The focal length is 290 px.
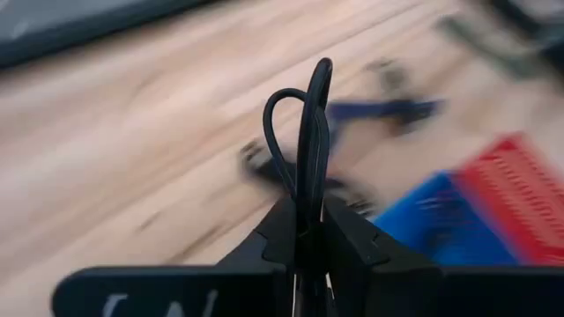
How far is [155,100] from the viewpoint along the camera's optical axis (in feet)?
1.001

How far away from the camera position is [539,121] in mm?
429

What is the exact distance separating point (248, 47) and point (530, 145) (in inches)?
16.41

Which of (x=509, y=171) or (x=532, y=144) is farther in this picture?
(x=532, y=144)

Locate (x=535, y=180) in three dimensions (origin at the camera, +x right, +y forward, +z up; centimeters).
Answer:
(29.5, 33.2, -2.2)

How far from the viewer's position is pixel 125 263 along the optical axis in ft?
0.775

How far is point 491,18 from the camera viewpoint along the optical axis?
20.65 inches

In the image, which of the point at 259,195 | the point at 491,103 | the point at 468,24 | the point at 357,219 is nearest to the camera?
the point at 357,219

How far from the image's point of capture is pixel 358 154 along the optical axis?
1.092ft

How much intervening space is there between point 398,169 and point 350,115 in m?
0.086

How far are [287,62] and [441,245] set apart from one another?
27.6 cm

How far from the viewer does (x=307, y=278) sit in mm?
93

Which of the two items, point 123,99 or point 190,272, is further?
point 123,99

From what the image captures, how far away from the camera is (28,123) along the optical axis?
26.6cm

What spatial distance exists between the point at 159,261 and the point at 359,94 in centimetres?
29.7

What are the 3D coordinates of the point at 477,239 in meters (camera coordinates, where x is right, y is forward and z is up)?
(0.185, 0.271, -0.075)

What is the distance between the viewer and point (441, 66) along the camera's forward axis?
1.428 feet

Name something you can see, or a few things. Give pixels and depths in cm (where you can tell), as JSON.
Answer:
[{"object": "thin black cable", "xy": [299, 124]}, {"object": "doubled-over stretch", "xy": [306, 188], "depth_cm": 9.9}]
